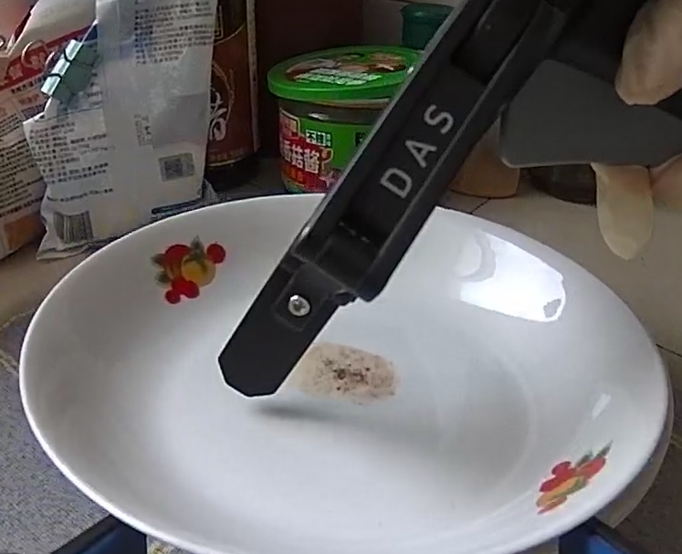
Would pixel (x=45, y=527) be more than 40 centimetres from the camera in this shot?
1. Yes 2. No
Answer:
2
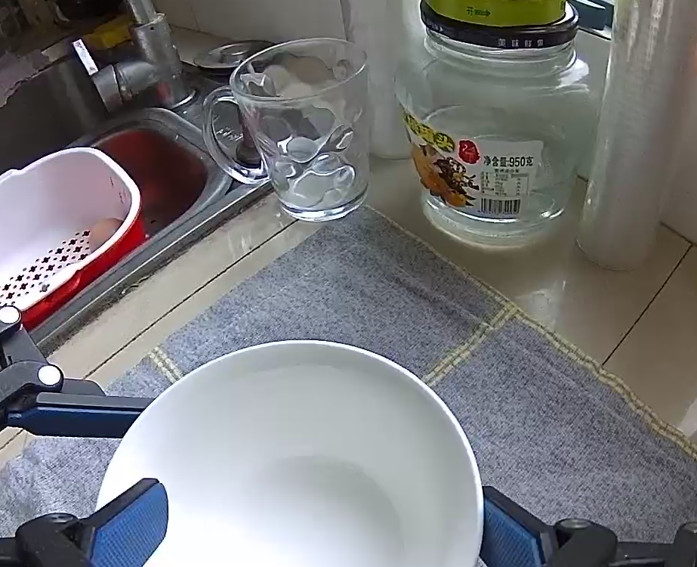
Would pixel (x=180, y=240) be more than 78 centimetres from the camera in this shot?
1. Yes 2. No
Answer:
2
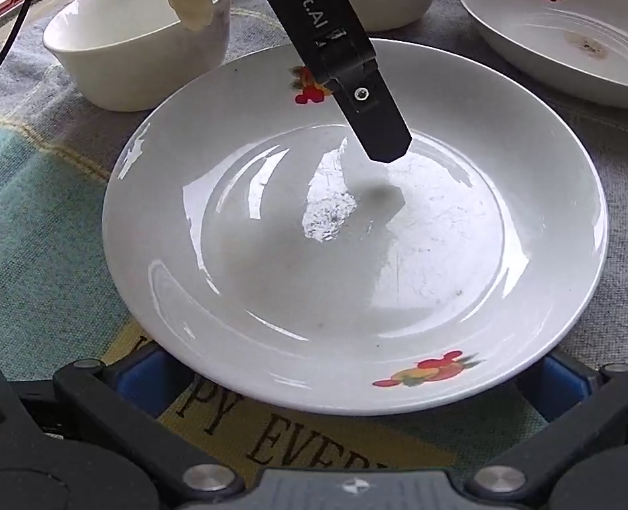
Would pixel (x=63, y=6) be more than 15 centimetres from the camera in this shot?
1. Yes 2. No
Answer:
1
